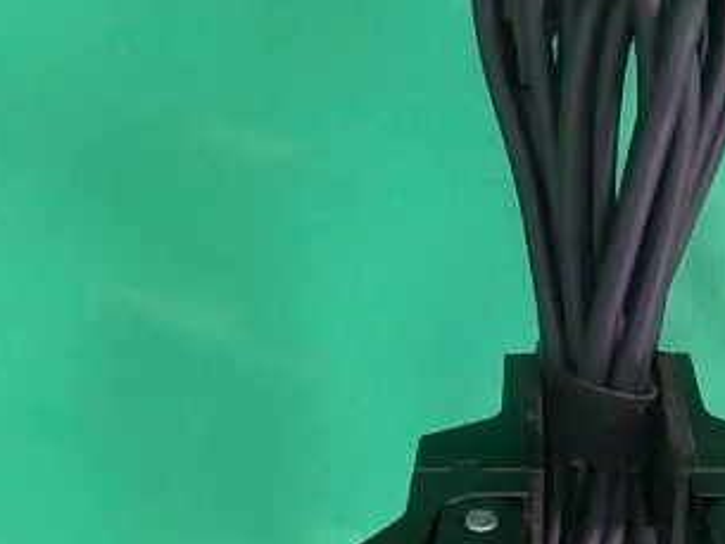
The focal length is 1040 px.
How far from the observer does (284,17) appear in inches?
8.57

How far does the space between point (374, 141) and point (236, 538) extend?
0.090 metres

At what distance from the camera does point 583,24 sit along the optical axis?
14.1 centimetres

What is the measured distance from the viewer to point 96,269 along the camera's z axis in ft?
0.758

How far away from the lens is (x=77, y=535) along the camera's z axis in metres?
0.237

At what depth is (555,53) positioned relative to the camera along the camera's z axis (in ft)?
0.480

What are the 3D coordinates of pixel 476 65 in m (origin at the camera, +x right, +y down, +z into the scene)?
(0.023, -0.041, 0.209)

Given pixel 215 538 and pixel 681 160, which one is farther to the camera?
pixel 215 538

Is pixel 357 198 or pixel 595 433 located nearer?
pixel 595 433

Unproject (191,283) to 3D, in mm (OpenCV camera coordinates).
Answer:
(-35, 3, 226)

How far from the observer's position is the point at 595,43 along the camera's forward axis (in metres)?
0.141

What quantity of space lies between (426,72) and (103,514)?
0.119 m

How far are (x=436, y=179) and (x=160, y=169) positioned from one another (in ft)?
0.188

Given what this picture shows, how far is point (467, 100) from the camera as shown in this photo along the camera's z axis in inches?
8.25

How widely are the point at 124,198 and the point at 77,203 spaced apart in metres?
0.010

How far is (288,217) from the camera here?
0.220 m

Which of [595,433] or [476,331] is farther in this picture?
[476,331]
